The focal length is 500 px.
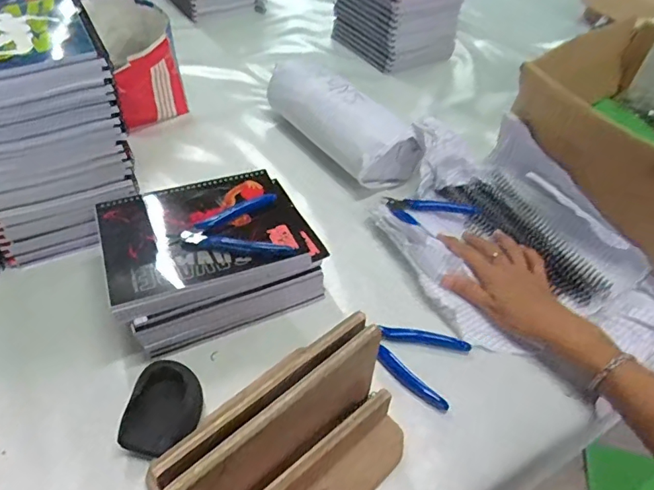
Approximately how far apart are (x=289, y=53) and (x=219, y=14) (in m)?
0.178

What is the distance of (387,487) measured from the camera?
1.400 ft

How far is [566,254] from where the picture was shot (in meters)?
0.607

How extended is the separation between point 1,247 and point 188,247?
22.8cm

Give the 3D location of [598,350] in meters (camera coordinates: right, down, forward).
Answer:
(0.252, 0.099, 0.488)

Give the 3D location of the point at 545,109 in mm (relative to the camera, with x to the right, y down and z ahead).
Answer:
(247, -154, 591)

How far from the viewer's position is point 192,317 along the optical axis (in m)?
0.480

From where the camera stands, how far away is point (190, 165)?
707 mm

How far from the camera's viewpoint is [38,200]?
0.517 metres

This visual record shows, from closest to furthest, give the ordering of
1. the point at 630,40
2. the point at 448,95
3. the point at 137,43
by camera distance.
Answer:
1. the point at 630,40
2. the point at 137,43
3. the point at 448,95

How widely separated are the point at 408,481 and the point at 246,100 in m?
0.635

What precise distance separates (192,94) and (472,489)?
0.730 meters

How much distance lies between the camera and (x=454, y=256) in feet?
1.904

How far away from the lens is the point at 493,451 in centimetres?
46.0

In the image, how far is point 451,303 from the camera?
0.551 metres

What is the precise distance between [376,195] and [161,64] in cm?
35.9

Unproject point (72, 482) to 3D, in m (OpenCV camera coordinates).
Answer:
(-0.217, 0.202, 0.405)

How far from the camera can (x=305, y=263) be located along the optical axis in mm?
513

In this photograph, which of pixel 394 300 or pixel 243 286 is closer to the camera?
pixel 243 286

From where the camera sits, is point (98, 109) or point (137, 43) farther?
point (137, 43)

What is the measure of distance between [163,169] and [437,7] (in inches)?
22.68

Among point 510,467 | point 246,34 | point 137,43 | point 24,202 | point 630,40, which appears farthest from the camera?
point 246,34
